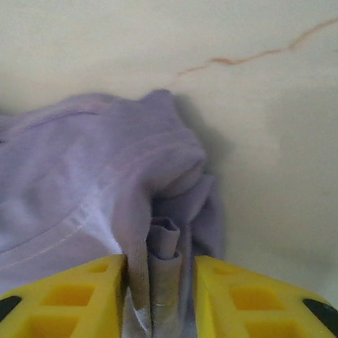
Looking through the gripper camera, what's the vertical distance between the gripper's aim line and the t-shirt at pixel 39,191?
10 mm up
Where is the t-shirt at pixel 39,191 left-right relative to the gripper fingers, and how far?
52 mm to the left
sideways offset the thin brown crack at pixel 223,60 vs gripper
22 mm to the right
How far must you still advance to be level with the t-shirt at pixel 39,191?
around 33 mm
